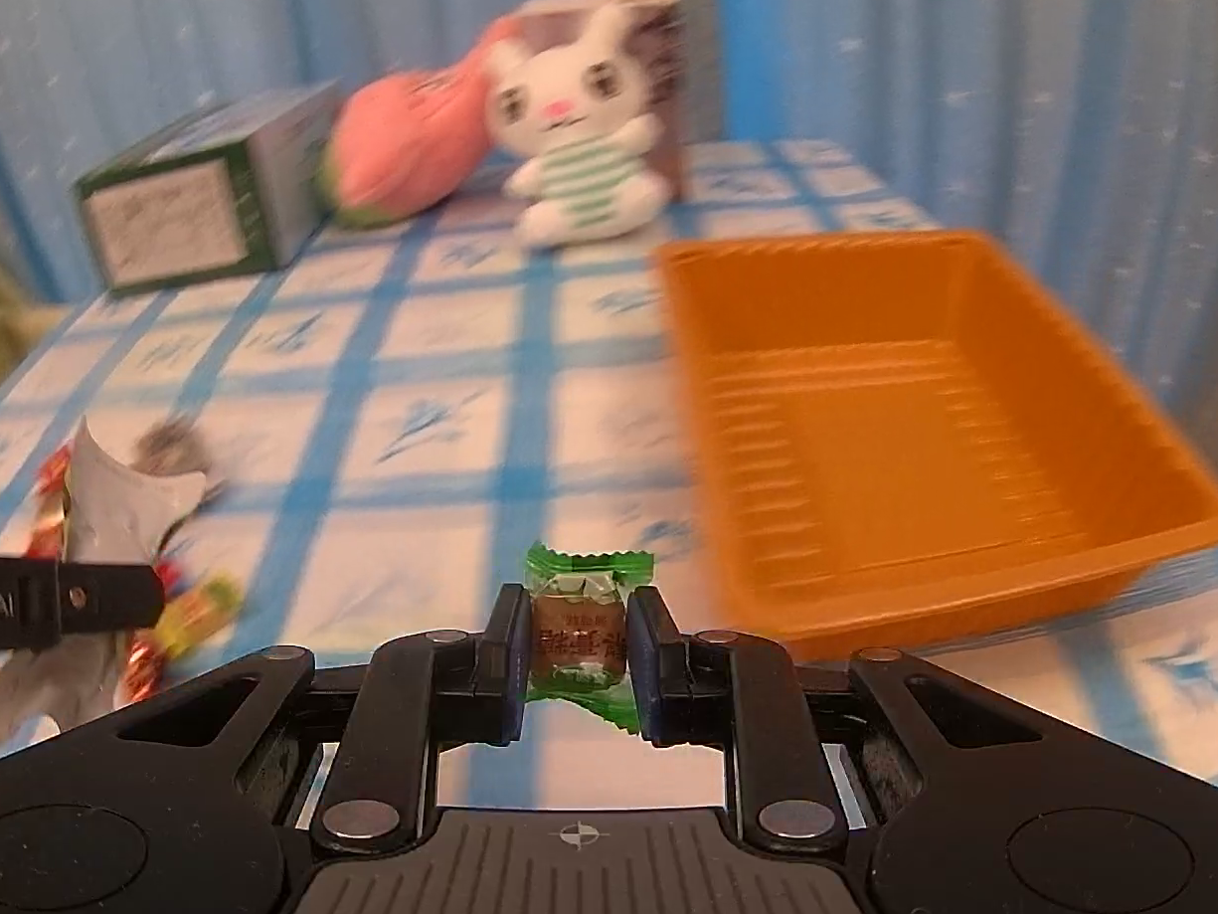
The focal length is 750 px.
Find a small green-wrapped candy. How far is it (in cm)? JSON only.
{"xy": [580, 620], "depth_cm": 13.9}
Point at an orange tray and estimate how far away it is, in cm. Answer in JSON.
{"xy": [928, 425], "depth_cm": 37.3}
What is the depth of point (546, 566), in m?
0.148
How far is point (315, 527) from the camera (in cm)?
36.1
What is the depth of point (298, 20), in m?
0.845
